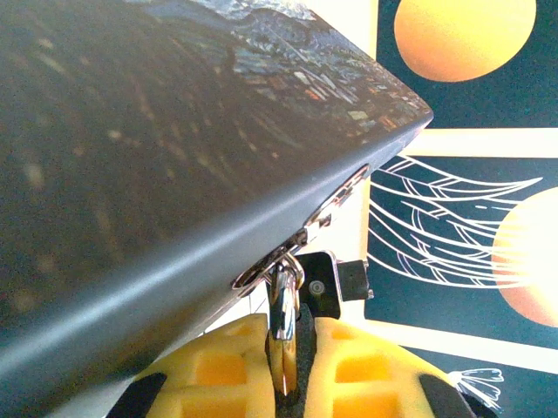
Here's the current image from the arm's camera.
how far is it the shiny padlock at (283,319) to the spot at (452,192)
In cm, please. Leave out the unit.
55.0
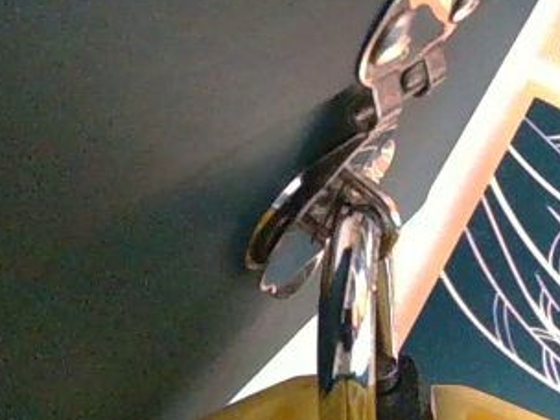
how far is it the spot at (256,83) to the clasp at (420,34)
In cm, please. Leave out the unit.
3.2
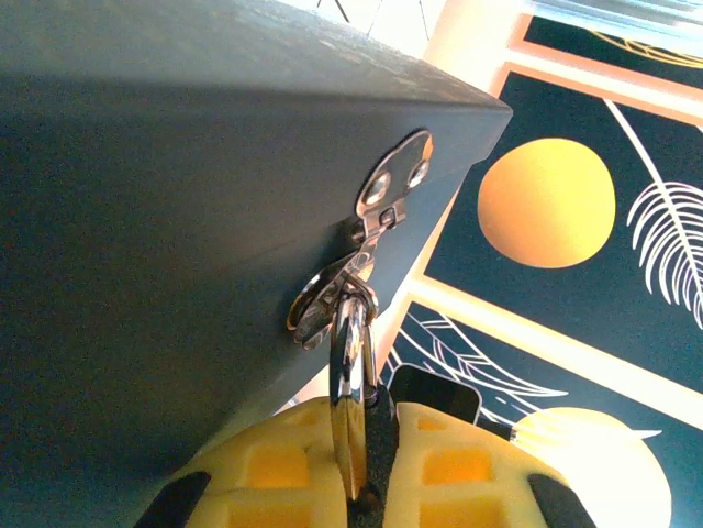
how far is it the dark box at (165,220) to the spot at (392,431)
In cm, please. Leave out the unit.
5.4
